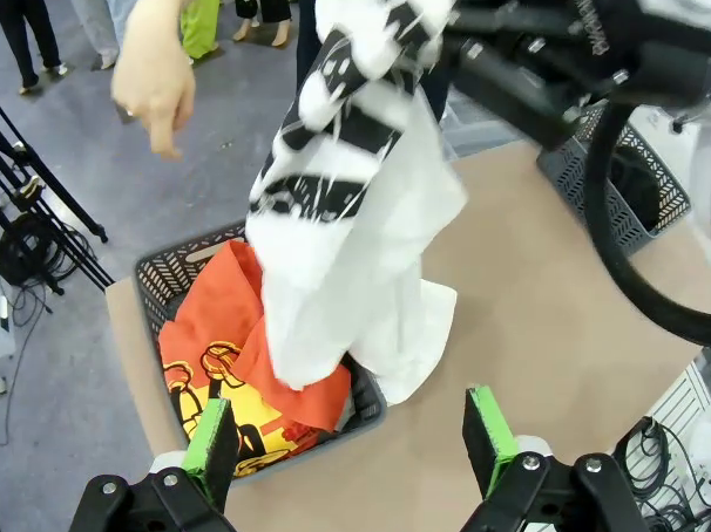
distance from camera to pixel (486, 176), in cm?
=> 77.8 cm
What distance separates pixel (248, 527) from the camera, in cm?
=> 47.1 cm
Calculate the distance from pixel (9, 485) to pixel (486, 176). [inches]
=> 73.7 in
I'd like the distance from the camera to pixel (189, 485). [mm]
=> 85 mm
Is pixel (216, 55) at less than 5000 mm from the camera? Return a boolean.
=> True
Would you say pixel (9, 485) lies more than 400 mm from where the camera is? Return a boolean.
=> True
